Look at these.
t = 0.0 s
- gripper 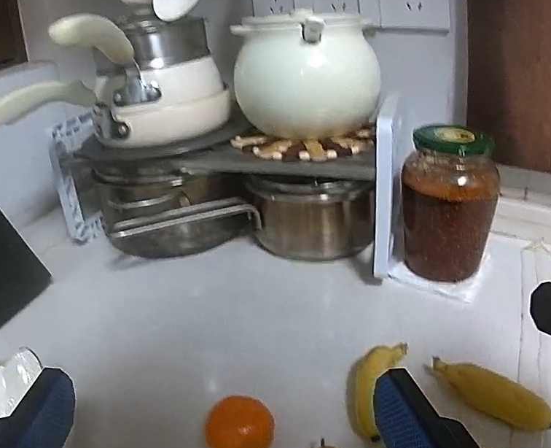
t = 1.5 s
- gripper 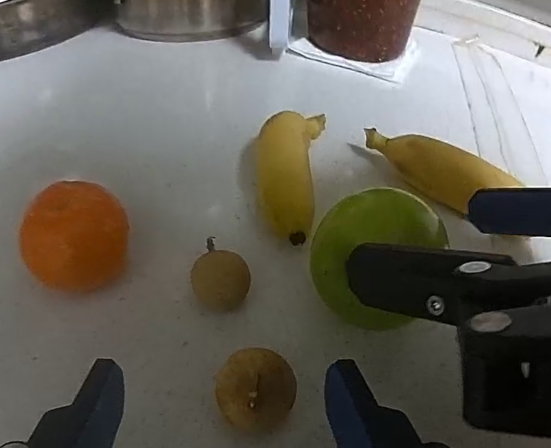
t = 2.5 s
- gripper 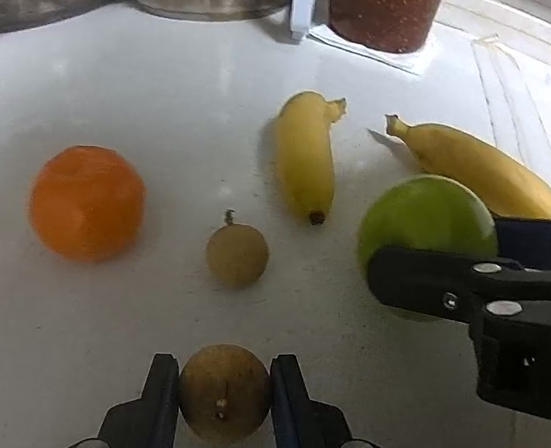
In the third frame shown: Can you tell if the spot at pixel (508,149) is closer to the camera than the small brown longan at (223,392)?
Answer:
No.
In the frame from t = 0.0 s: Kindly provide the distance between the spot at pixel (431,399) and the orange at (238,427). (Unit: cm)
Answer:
15.2 cm.
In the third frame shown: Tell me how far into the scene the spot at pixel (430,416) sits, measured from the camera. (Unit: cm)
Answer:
13.8 cm.
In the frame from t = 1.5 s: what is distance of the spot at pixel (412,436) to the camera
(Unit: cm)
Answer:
8.1 cm.
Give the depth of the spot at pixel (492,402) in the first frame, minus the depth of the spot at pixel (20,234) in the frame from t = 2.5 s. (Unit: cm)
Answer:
10.4 cm.
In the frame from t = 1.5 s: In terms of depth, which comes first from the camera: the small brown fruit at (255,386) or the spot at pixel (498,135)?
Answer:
The small brown fruit at (255,386).
